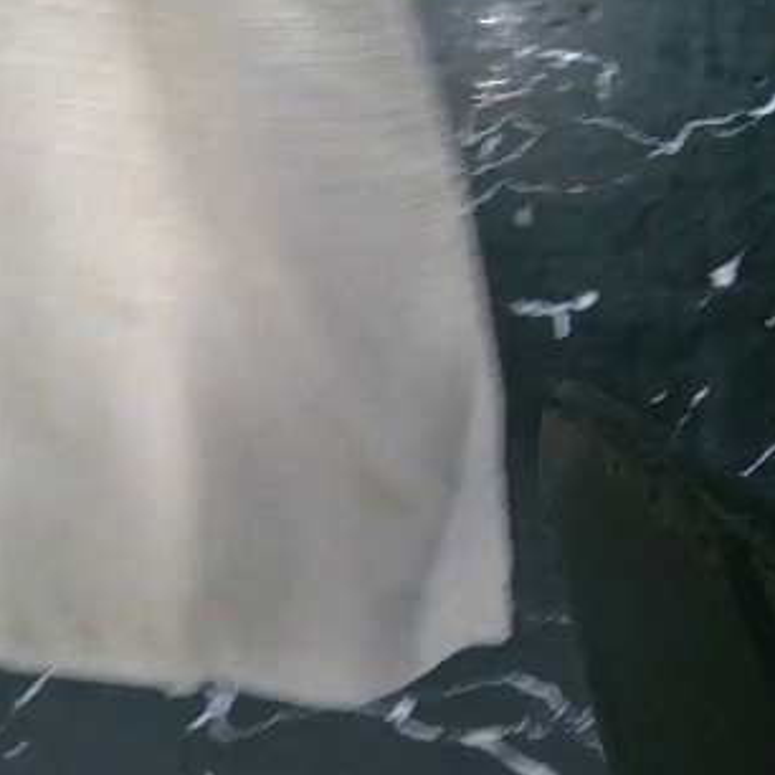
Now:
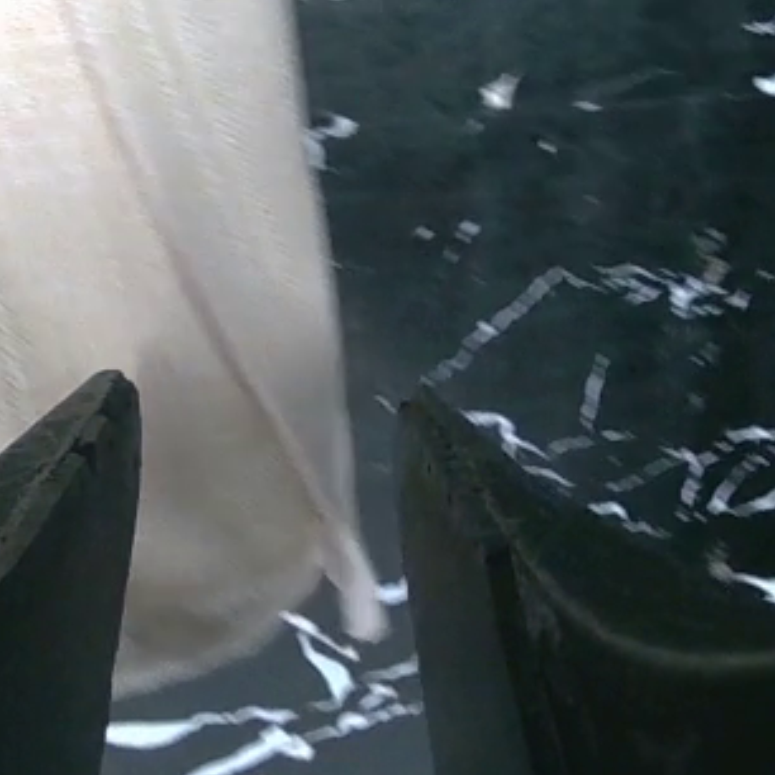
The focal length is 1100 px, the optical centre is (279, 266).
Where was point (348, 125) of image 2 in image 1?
[587, 299]
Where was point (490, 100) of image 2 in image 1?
[718, 280]
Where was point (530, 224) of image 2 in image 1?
[759, 391]
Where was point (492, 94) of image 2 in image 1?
[720, 275]
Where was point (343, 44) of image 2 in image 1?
[585, 229]
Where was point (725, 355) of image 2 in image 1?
out of view
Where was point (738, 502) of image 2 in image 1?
out of view
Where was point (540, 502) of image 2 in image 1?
on the gripper
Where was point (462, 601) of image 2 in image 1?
on the gripper
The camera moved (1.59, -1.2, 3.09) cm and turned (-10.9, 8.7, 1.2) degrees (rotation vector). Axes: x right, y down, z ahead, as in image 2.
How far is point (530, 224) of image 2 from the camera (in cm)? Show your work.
Same point in image 1: (759, 391)
Lens distortion: small
Corrected for the turn = (759, 391) rotated by (10.9, -8.7, -1.2) degrees = (570, 172)
Parallax in y = 172 - 224 = -52 px
Pixels from centre = 172 - 266 = -94 px
Depth = (focal length · move down - pixels from centre · move ahead) / parallax = (1100 · (-1.2) - (-94) · 3.09) / (-52) = (-1320 - (-290.46)) / (-52) = -1029.54 / (-52) = 19.8 cm
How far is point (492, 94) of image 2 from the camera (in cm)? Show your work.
Same point in image 1: (720, 275)
Lens distortion: small
Corrected for the turn = (720, 275) rotated by (10.9, -8.7, -1.2) degrees = (539, 60)
Parallax in x = 539 - 492 = 47 px
Pixels from centre = 539 - 279 = 260 px
Depth = (focal length · move right - pixels from centre · move ahead) / parallax = (1100 · 1.59 - 260 · 3.09) / 47 = (1749 - 803.4) / 47 = 945.6 / 47 = 20.1 cm
